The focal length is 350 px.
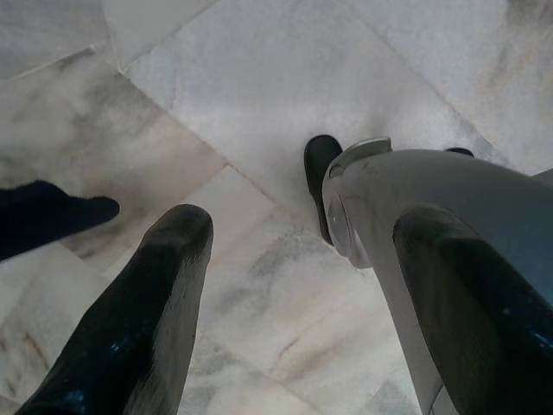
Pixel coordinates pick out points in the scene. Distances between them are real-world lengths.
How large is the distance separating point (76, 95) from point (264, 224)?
1.247ft

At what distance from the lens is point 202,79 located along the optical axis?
56.3 centimetres

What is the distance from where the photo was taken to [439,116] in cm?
58.1

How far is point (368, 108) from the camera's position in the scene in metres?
0.58

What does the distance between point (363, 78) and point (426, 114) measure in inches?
4.87

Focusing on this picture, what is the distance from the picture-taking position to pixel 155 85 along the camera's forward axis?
56.4 centimetres

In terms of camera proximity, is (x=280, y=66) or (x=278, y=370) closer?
(x=280, y=66)

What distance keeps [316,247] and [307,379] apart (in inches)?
10.46

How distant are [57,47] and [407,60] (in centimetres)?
56.9

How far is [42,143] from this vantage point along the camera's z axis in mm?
579

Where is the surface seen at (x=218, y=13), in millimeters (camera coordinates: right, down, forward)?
(-96, -309, 545)

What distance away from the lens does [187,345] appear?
0.08 meters

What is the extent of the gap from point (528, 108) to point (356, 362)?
1.793 ft

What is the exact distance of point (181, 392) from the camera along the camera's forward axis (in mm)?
78

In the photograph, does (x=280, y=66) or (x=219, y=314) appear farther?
(x=219, y=314)

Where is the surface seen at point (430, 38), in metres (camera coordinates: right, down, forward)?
(0.248, -0.276, 0.558)

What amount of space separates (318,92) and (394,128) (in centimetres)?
14.2

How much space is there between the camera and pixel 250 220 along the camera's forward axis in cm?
60.8

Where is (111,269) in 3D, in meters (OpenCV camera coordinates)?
(-0.301, 0.111, 0.620)

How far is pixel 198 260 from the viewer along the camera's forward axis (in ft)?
0.28

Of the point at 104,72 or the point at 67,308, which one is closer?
the point at 104,72
